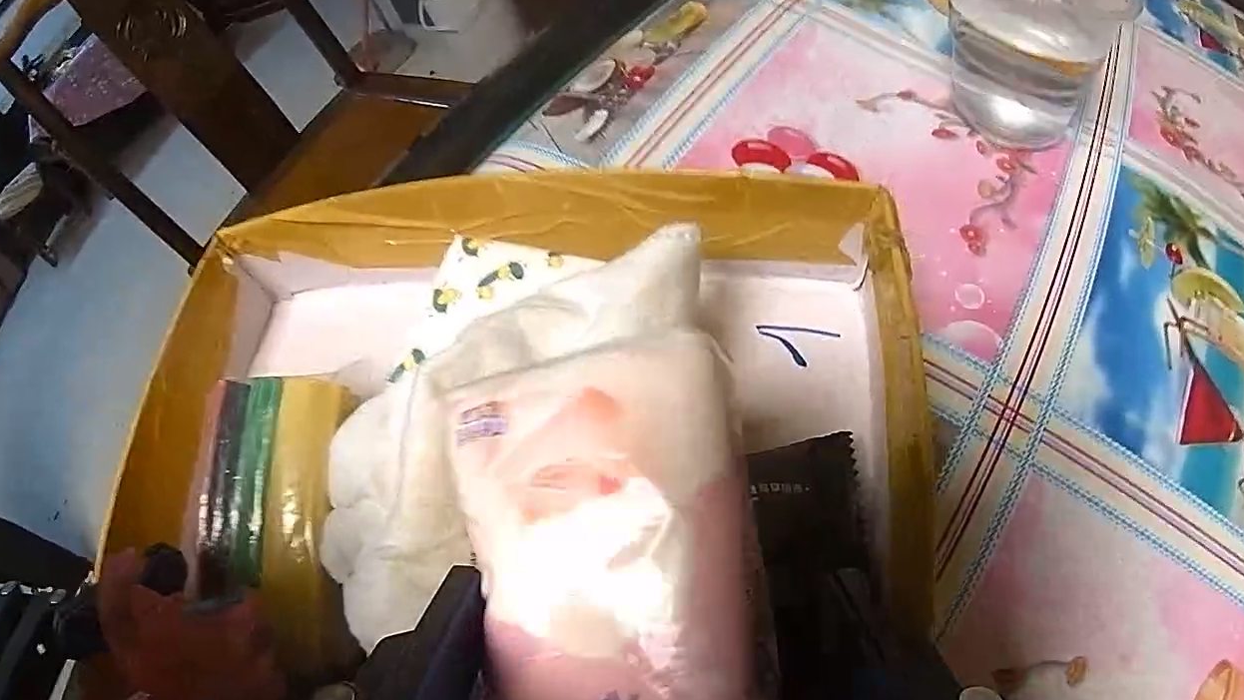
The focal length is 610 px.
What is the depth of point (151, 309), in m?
1.576
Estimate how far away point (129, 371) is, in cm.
147.9
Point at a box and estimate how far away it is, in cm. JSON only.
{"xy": [809, 274], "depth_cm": 18.0}
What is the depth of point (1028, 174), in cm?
18.7
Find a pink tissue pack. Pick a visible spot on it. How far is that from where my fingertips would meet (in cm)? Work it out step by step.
Where the fingertips would meet: at (657, 584), depth ≈ 12.9 cm
Pink tissue pack: at (598, 472), depth ≈ 10.3 cm
Ahead = object depth − fingertip depth = 10.3 − 12.9 = -2.6 cm
Right of the fingertips ≈ -1.0 cm
Down from the fingertips ≈ -2.7 cm
Total distance = √(ahead² + right² + down²) = √((-2.6)² + (-1.0)² + (-2.7)²) = 3.9 cm
